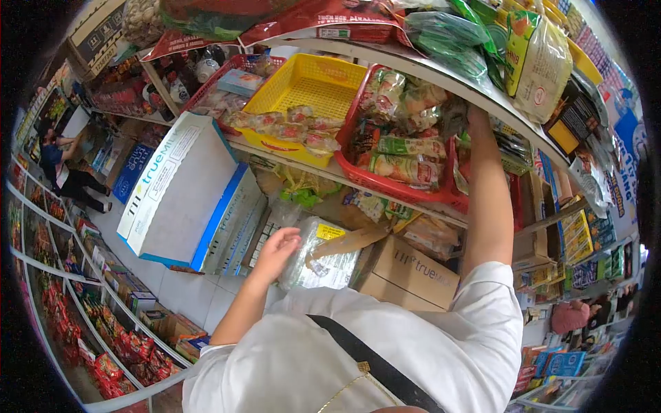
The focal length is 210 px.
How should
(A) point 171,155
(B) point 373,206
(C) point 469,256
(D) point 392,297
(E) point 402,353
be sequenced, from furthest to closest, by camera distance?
(B) point 373,206 → (D) point 392,297 → (A) point 171,155 → (C) point 469,256 → (E) point 402,353

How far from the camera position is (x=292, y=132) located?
0.40 meters

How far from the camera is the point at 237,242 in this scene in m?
0.82

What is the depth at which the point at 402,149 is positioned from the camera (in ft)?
1.53

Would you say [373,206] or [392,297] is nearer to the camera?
[392,297]

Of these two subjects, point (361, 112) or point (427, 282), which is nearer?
point (361, 112)

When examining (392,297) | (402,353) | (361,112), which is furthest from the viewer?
(392,297)

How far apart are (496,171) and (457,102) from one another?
0.538 ft

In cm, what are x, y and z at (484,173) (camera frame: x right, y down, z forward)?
(25.1, -3.8, 28.1)

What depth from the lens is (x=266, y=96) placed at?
1.975ft

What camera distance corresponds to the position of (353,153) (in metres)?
0.53

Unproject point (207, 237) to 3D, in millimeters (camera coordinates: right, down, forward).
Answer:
(-401, 131, 587)

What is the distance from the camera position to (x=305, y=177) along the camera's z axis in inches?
31.96

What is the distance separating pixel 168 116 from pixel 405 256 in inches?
43.12

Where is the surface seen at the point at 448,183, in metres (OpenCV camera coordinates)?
(0.285, -0.032, 0.461)

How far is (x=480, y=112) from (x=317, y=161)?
0.41 m

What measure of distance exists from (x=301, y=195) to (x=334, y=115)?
32.4 centimetres

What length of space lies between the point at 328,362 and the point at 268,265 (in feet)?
0.78

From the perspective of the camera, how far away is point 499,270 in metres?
0.21

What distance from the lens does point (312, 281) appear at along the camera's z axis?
66.8 cm

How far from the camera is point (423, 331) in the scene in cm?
19.7

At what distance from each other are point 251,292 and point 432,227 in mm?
756
